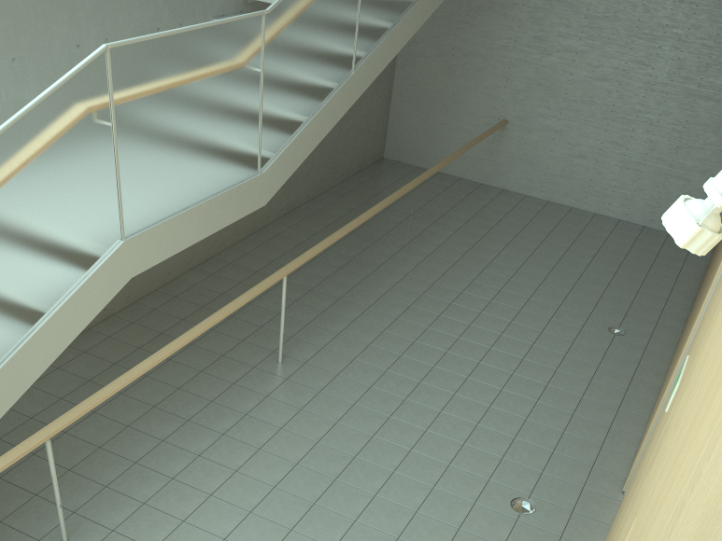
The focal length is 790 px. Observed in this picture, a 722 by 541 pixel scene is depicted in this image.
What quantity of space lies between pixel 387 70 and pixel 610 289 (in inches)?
177

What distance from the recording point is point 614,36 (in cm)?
1069

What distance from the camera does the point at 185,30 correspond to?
16.4 feet

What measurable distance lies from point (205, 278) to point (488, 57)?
5171 mm

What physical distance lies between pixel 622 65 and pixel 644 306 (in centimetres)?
329

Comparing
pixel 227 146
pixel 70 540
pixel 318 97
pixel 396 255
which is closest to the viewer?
pixel 70 540

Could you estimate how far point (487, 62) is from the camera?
11.4m

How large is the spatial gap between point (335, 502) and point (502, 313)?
11.7 feet

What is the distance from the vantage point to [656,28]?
10.5m

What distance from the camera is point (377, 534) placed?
5.10 m

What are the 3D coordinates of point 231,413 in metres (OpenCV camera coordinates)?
(-1.02, 1.09, 6.20)

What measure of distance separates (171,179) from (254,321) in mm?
2624

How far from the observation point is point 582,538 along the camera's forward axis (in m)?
5.30

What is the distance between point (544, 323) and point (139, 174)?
4.70 meters

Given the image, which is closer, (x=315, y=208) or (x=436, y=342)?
(x=436, y=342)

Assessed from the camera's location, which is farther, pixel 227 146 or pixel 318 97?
pixel 318 97

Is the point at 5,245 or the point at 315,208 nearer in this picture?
the point at 5,245

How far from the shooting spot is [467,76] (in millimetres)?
11589

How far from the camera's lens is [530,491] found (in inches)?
225

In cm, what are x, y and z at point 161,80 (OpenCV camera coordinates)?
(-112, -102, 491)

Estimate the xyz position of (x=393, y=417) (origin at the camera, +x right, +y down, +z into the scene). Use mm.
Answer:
(270, 1159, 6406)

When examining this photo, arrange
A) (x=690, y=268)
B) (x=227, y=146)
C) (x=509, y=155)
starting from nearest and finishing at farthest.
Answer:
(x=227, y=146)
(x=690, y=268)
(x=509, y=155)

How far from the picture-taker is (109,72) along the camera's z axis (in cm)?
450
